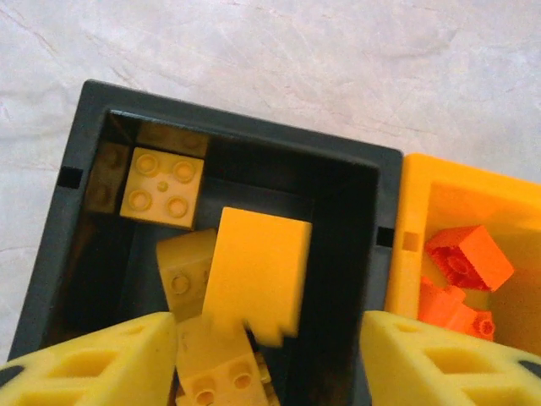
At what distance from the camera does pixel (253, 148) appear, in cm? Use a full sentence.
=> The camera sees pixel (253, 148) at a depth of 12.9 centimetres.
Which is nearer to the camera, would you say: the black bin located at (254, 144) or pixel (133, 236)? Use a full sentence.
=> Between the black bin located at (254, 144) and pixel (133, 236), the one that comes first in depth is the black bin located at (254, 144).
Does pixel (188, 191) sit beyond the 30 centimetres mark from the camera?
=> nope
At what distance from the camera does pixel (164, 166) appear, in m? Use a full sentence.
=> The z-distance from the camera to pixel (164, 166) is 0.149 metres.
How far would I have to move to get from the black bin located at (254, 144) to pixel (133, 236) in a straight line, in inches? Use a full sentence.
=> Between the black bin located at (254, 144) and pixel (133, 236), the distance is 3.8 inches.
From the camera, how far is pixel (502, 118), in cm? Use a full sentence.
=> In this image, the depth of pixel (502, 118) is roughly 23.1 centimetres.
